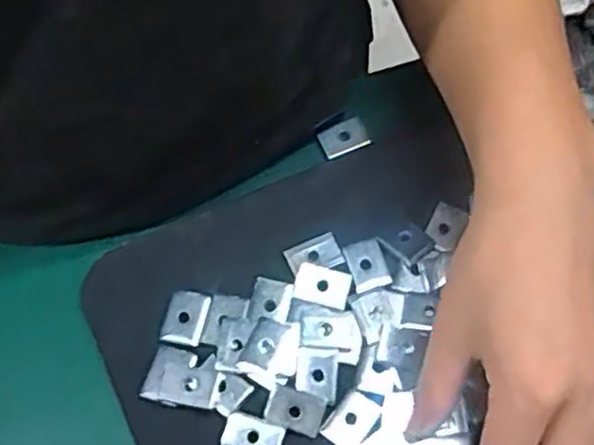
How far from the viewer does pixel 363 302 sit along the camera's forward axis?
1.182 ft

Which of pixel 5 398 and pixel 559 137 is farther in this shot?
pixel 5 398

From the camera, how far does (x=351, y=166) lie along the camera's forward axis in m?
0.406

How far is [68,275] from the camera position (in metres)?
0.385

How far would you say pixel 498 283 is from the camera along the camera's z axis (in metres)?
0.268

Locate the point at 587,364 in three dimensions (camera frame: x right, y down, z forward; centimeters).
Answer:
(11.2, 5.4, 25.4)

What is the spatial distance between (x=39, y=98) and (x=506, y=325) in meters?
0.194

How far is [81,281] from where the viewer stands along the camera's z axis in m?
0.383

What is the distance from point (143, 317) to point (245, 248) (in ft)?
0.210

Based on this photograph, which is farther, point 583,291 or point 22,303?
point 22,303

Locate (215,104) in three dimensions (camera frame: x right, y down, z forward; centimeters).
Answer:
(-3.4, -5.0, 31.8)

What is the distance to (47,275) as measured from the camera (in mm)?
386

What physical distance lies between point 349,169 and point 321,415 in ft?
0.470

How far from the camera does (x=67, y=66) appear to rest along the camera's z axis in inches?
10.64

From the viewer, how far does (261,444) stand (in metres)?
0.332

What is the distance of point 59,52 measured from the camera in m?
0.264

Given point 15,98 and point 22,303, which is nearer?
point 15,98

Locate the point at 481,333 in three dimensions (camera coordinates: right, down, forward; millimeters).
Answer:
(75, 46, 276)

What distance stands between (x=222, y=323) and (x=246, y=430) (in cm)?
5.6

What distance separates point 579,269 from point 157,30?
179 millimetres

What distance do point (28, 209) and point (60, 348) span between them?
7.2cm
